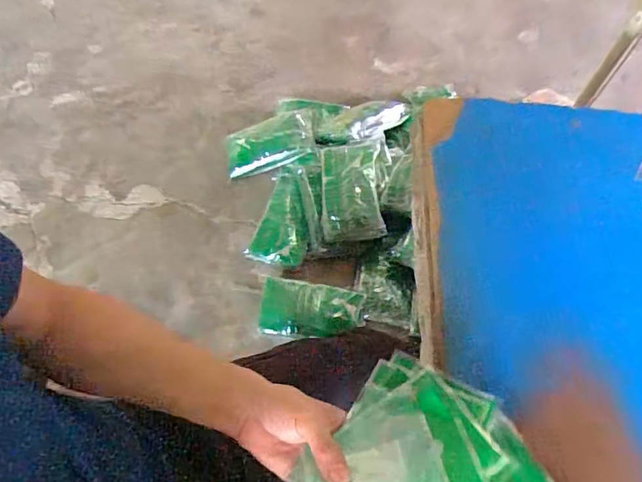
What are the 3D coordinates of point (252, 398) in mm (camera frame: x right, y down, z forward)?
(-60, 138, 419)

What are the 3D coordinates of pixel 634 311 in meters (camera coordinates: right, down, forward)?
(0.316, 0.071, 0.481)

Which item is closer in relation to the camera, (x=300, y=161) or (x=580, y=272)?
(x=580, y=272)

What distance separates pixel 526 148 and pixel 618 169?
0.372 feet

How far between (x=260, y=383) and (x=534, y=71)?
1.831m

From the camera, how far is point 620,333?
18.75 inches

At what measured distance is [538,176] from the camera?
0.541 meters

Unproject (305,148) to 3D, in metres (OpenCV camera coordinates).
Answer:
(-0.044, -0.267, 1.373)

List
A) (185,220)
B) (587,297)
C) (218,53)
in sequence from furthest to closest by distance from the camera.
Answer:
(218,53) > (185,220) > (587,297)

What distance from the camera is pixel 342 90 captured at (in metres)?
1.760

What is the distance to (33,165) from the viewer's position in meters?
1.493

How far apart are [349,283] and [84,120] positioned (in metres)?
0.976

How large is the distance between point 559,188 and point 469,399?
0.888 feet

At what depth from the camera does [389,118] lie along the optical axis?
136.7cm

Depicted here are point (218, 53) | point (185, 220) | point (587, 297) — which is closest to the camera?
point (587, 297)

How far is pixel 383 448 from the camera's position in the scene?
1.307 ft

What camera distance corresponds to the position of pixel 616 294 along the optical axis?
0.489 meters

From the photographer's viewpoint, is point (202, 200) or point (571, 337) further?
point (202, 200)

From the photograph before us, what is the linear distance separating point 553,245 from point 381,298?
2.361 ft

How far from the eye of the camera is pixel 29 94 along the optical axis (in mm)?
1506

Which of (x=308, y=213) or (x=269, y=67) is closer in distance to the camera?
(x=308, y=213)

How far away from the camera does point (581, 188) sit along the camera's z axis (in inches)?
21.22

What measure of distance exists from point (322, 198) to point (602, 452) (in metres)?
0.908
